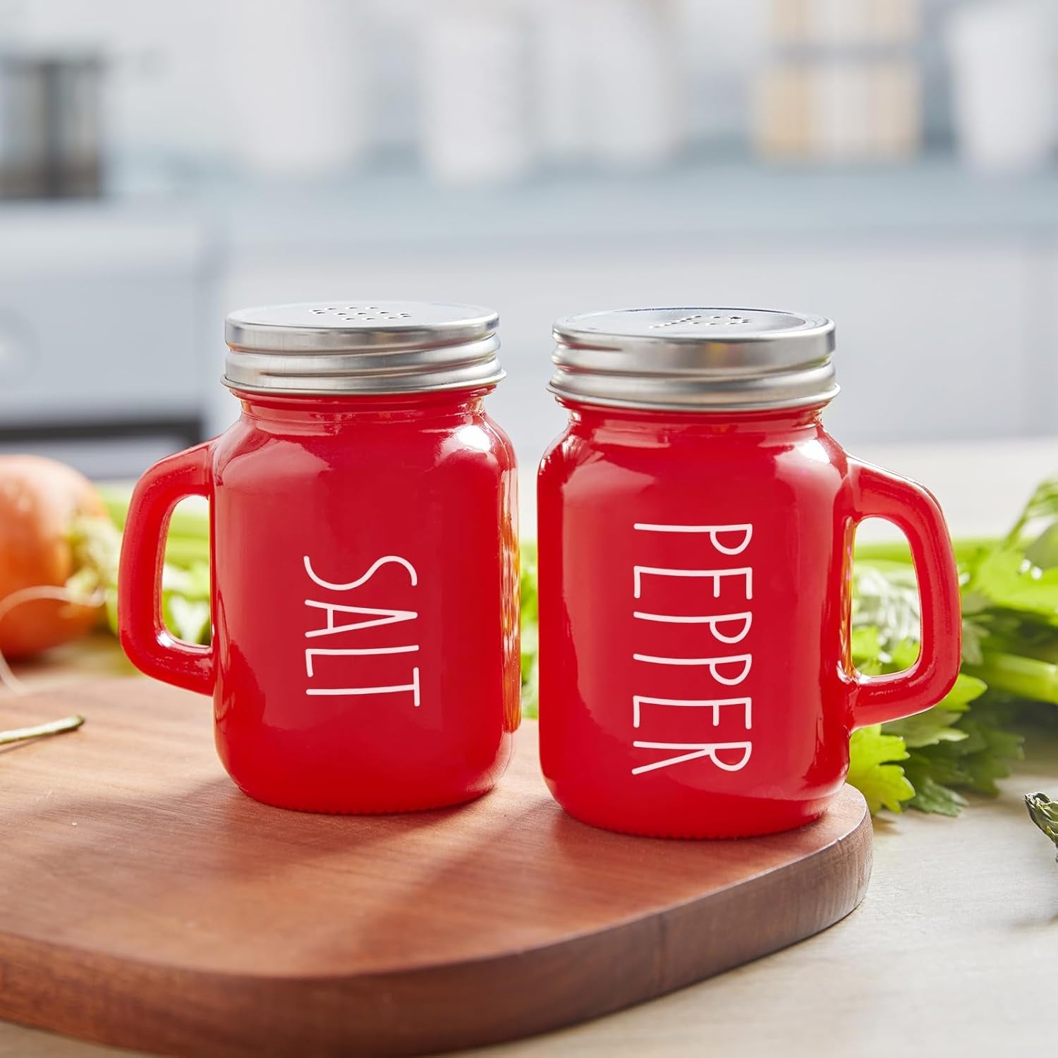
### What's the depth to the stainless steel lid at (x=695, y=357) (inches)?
Maybe 16.0 inches.

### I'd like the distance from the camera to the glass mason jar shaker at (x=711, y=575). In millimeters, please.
About 415 millimeters from the camera.

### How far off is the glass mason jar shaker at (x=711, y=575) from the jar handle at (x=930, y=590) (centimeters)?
Roughly 4.4 centimeters.

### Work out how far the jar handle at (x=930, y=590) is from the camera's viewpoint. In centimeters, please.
I'd estimate 43.3 centimeters.

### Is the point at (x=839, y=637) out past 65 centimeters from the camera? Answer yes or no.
no

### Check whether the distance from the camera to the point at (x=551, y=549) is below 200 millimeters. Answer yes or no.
no

